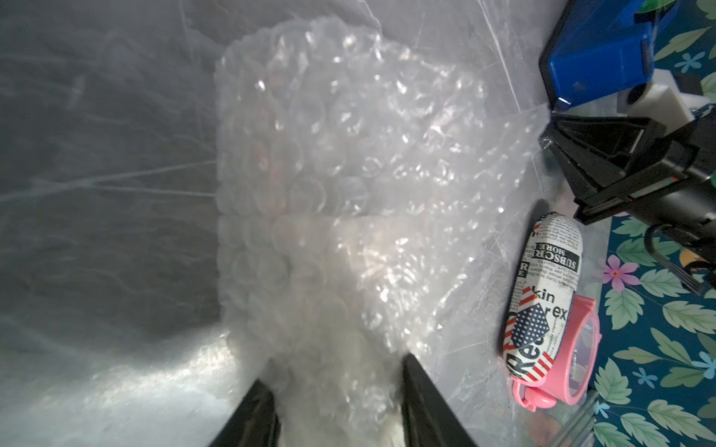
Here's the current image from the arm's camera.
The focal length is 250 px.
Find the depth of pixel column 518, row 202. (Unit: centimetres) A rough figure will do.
23

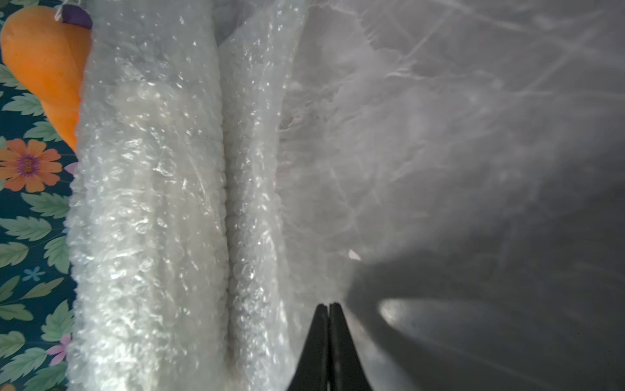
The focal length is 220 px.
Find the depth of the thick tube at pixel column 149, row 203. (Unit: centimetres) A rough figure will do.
12

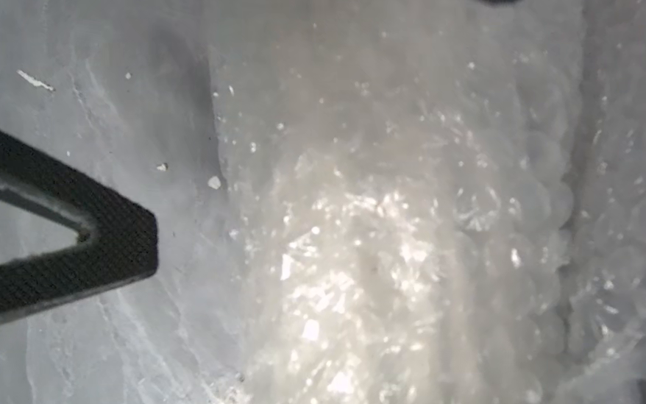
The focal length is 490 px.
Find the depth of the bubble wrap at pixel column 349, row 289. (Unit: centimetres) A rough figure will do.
9

